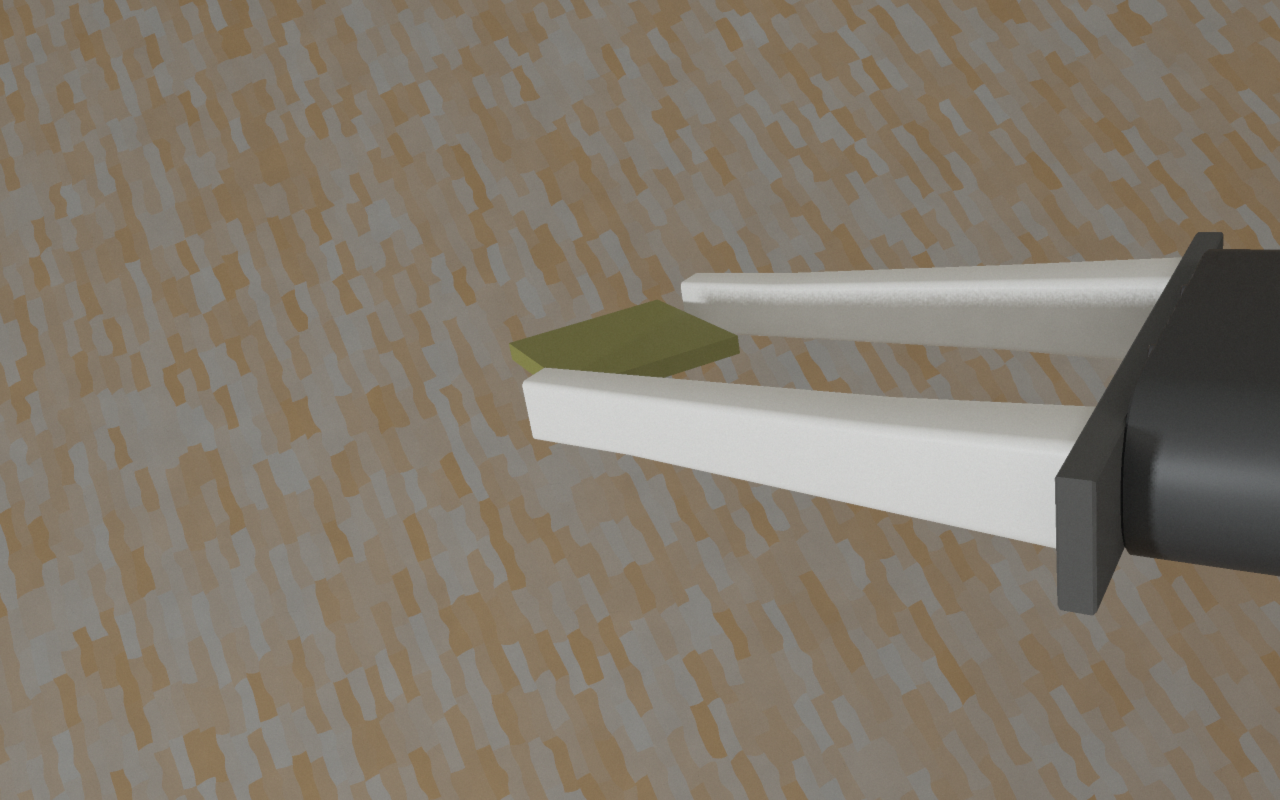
how far is it the tile @ (629,343) to the spot at (61,377)
No need to be exact.
=> 1.44 meters
Depth ordering question: the tile @ (629,343) in front of the spot at (231,100) relative to the camera?
=> yes
what is distance of the spot at (1061,364) to the camera
No need to be exact.
=> 1.38 meters
From this vantage point, how far off is the spot at (1045,334)? No need to be exact.
=> 0.27 meters
how far is the spot at (1045,334) from the spot at (780,438) in real life
No need to be exact.
=> 0.09 meters
Depth-wise, which is further back, the spot at (61,377) or the spot at (780,438)?
=> the spot at (61,377)
Compute the depth of the spot at (566,719) in camera coordinates. No need to be exact.
=> 1.28 meters
